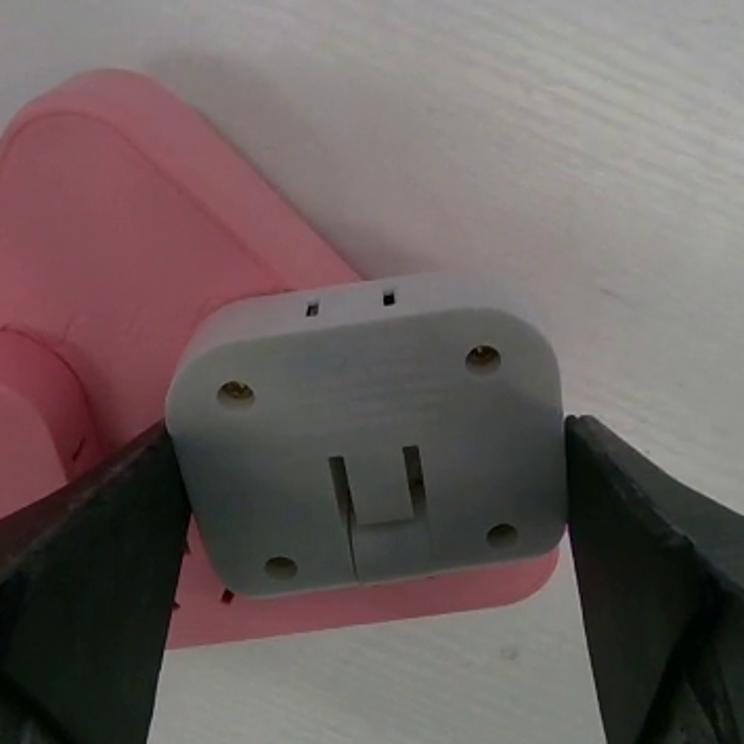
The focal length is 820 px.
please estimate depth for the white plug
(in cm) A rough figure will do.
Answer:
13 cm.
